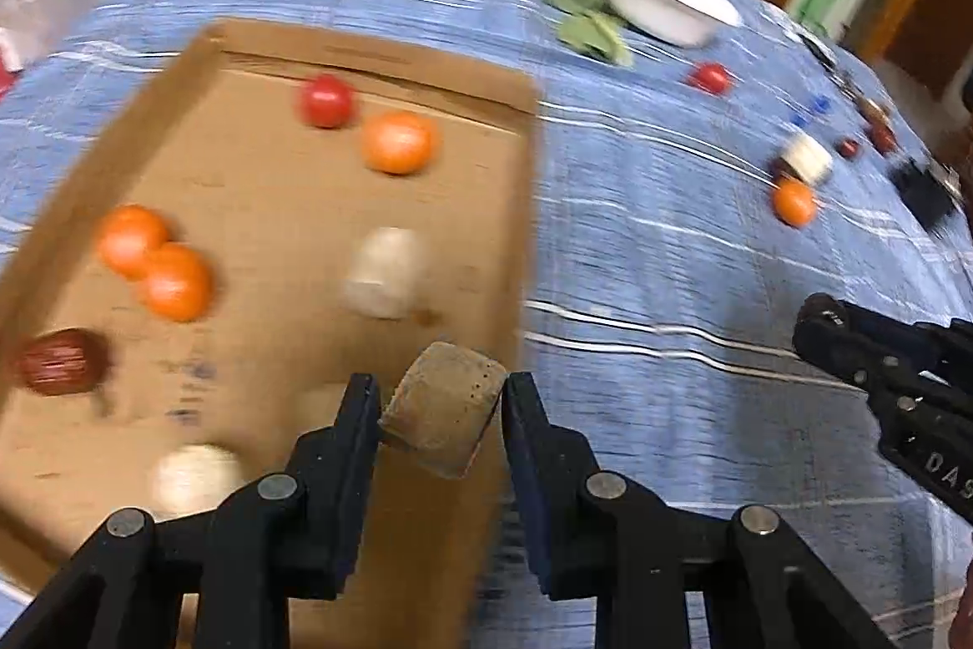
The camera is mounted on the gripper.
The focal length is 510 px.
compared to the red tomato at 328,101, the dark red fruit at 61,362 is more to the left in this shot.
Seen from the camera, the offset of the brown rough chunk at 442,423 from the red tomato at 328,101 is 0.06 metres to the right, 0.12 metres down and 0.15 metres back.
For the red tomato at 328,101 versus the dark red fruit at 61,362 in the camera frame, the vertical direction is up.
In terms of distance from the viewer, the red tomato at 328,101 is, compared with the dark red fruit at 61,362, farther.
